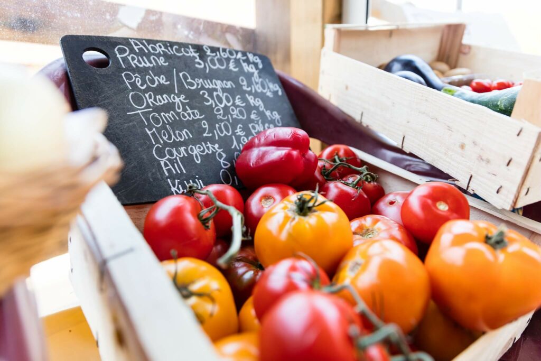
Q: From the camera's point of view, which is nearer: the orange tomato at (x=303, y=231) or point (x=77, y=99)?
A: Pretty sure it's the orange tomato at (x=303, y=231).
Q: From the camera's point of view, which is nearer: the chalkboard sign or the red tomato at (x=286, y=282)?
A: Pretty sure it's the red tomato.
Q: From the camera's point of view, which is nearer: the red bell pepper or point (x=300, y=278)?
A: Pretty sure it's point (x=300, y=278).
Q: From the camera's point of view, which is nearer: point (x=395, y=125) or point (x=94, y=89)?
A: Pretty sure it's point (x=94, y=89).
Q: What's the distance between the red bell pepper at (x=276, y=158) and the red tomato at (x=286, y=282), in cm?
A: Roughly 24.5 centimetres.
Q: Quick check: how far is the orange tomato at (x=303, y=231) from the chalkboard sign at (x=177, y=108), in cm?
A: Best guess: 28.5 centimetres.
